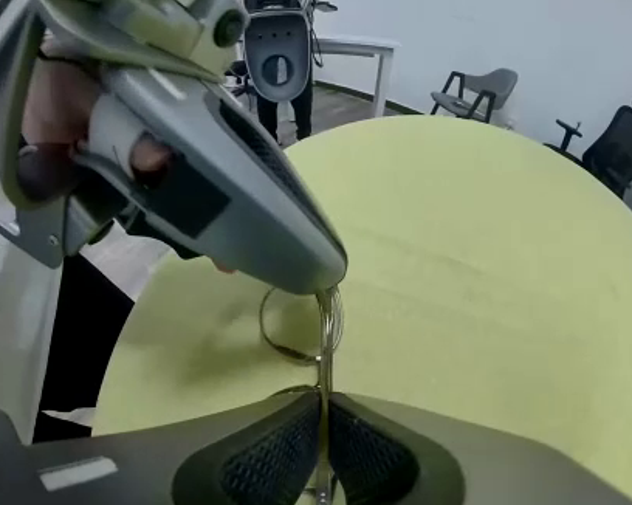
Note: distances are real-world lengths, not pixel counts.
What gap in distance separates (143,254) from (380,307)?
148.5cm

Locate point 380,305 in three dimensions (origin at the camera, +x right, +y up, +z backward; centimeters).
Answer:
(4.4, -3.7, -15.4)

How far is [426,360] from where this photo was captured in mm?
129

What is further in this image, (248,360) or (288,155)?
(288,155)

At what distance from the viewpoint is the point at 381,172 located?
0.844 feet

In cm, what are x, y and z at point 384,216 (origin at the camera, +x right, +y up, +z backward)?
(6.4, 3.4, -21.0)

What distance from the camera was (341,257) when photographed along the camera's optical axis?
0.335 ft

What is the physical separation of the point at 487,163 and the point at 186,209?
1.270ft

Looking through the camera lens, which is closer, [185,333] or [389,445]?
[389,445]

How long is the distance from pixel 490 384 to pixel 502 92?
6.202 feet

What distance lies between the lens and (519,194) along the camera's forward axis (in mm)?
247

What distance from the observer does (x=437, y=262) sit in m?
0.177

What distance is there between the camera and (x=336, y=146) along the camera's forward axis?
296 millimetres

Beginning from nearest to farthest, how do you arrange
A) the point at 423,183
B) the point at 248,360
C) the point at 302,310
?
the point at 248,360
the point at 302,310
the point at 423,183

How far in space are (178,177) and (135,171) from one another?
16mm

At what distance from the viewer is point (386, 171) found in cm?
25.9

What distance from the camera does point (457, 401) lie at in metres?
0.112

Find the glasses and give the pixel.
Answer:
(290, 327)
